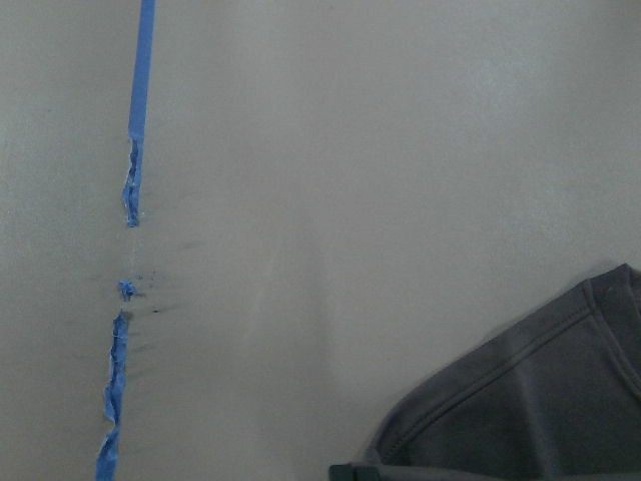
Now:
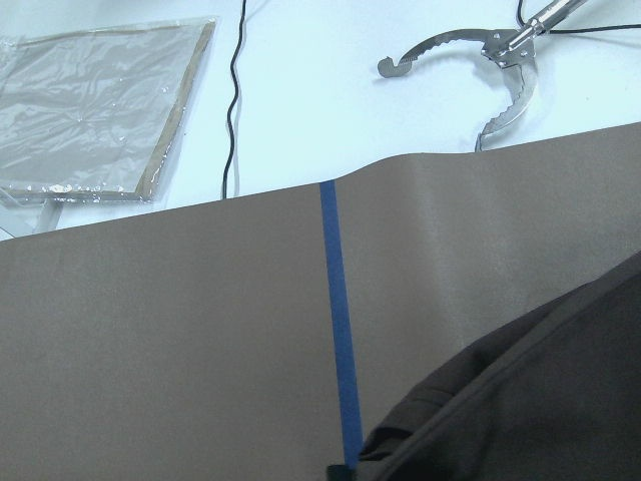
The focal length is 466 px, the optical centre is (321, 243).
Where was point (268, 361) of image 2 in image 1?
[86, 32]
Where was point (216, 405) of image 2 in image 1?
[38, 61]
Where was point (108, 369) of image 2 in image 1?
out of view
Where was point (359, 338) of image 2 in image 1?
[162, 17]
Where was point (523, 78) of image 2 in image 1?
out of view
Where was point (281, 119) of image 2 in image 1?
out of view
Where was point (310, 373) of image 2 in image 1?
[119, 40]
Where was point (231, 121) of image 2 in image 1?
out of view
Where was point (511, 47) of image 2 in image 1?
out of view
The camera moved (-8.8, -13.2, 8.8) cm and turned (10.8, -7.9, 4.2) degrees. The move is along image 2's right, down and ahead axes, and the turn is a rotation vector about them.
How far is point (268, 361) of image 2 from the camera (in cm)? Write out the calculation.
Same point in image 1: (86, 32)
Lens distortion: small
With the camera's turn undone = (86, 32) rotated by (-10.8, 7.9, -4.2) degrees = (163, 152)
Shift in y = 152 - 361 = -209 px
Pixels from centre = 152 - 243 = -91 px
Depth = (focal length * move down - pixels from centre * move ahead) / shift = (466 * (-13.2) - (-91) * 8.8) / (-209) = (-6151.2 - (-800.8)) / (-209) = -5350.4 / (-209) = 25.6 cm
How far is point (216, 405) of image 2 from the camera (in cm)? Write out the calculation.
Same point in image 1: (38, 61)
Lens distortion: small
With the camera's turn undone = (38, 61) rotated by (-10.8, 7.9, -4.2) degrees = (122, 181)
Shift in y = 181 - 405 = -224 px
Pixels from centre = 181 - 243 = -62 px
Depth = (focal length * move down - pixels from centre * move ahead) / shift = (466 * (-13.2) - (-62) * 8.8) / (-224) = (-6151.2 - (-545.6)) / (-224) = -5605.6 / (-224) = 25.0 cm
